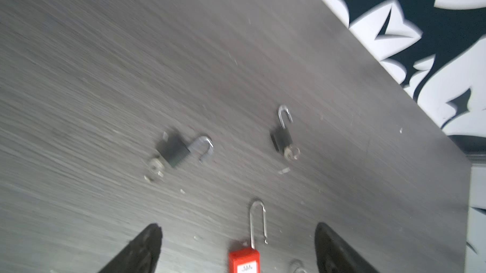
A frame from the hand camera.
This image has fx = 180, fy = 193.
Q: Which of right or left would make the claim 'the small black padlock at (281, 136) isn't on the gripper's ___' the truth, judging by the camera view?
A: Left
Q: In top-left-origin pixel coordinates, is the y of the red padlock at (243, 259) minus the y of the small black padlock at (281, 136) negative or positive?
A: Positive
